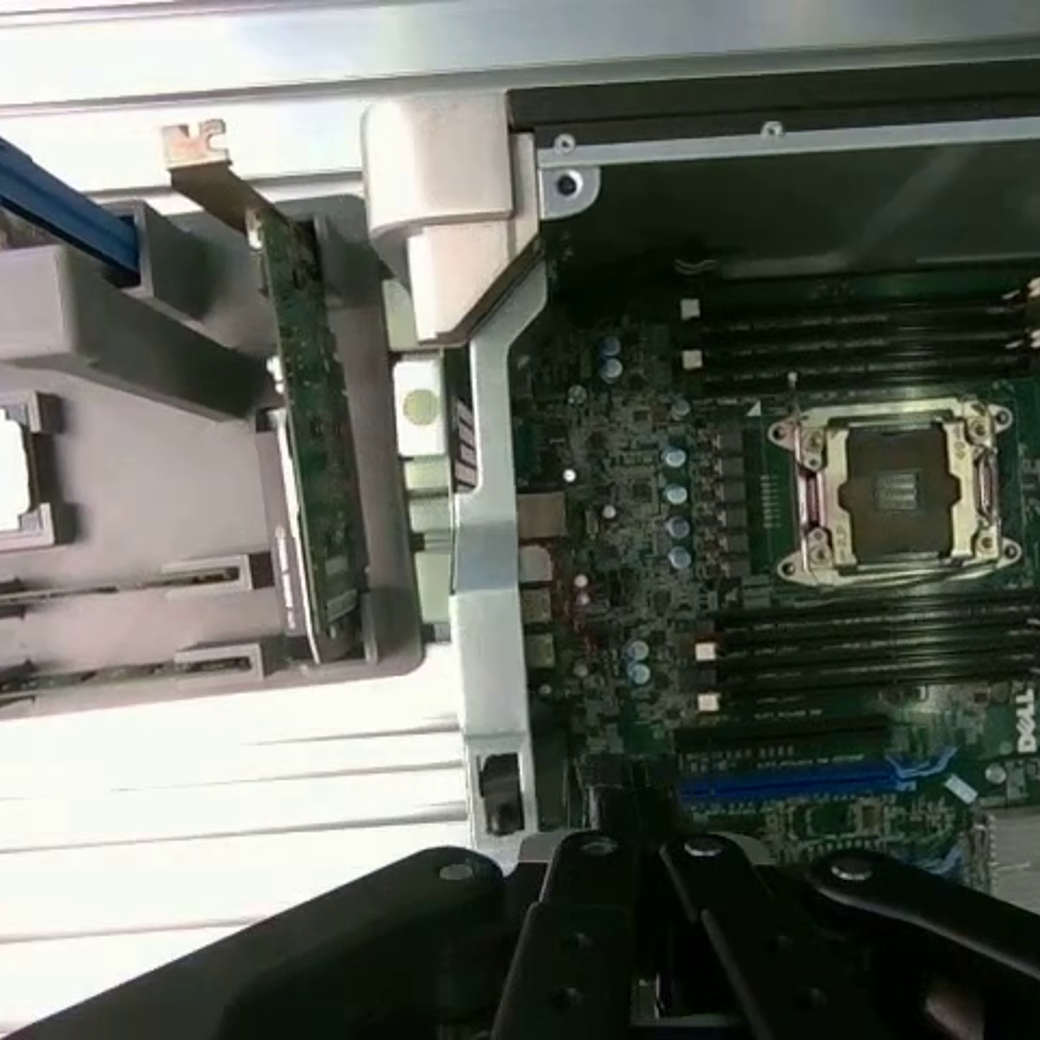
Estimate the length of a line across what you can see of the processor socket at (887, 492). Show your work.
Actual size ≈ 8.4 cm
Opposite edges: (797, 498), (996, 485)
Apparent size = √((996 − 797)² + (498 − 485)²) = 199 px
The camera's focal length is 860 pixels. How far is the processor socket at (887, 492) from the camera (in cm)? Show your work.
Depth = focal length × actual size ÷ apparent size = 860 × 8.4 ÷ 199 = 36.3 cm
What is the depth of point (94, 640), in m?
0.362
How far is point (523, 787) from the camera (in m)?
0.206
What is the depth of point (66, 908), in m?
0.373
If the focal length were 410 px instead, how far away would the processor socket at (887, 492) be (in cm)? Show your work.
Depth = focal length × actual size ÷ apparent size = 410 × 8.4 ÷ 199 = 17.3 cm
